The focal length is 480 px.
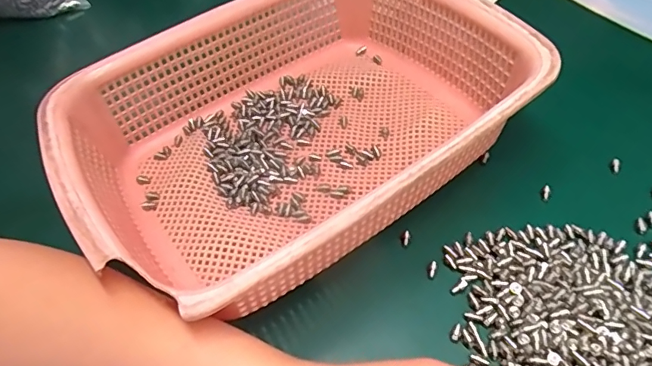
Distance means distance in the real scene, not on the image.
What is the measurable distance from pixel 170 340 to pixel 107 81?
20.1 centimetres

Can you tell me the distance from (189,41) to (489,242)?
0.256m

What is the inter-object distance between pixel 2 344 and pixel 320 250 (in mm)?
159

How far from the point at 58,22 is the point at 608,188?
57.8 centimetres

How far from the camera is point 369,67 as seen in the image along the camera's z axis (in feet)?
1.352

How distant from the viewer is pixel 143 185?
34.8 centimetres

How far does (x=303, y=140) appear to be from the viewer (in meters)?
0.368

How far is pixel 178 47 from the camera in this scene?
13.88 inches

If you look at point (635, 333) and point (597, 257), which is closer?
point (635, 333)

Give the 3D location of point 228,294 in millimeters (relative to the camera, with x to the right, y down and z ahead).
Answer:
(-43, 50, 212)

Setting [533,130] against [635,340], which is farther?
[533,130]

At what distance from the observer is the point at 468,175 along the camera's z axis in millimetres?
330

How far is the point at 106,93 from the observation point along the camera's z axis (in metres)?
0.335

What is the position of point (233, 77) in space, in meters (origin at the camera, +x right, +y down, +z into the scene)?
(-0.077, -0.088, 0.394)

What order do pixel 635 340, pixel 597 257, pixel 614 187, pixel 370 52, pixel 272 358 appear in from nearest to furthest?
pixel 272 358
pixel 635 340
pixel 597 257
pixel 614 187
pixel 370 52

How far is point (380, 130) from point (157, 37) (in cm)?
17.9

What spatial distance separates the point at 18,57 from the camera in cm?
62.5

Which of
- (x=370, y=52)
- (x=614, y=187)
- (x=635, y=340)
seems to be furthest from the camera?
(x=370, y=52)

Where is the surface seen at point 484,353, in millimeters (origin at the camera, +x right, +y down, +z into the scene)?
(84, 91, 260)

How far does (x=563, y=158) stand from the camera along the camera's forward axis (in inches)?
13.48

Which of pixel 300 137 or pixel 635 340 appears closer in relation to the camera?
pixel 635 340

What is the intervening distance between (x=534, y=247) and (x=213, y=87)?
0.266 meters

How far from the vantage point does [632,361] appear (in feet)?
0.813
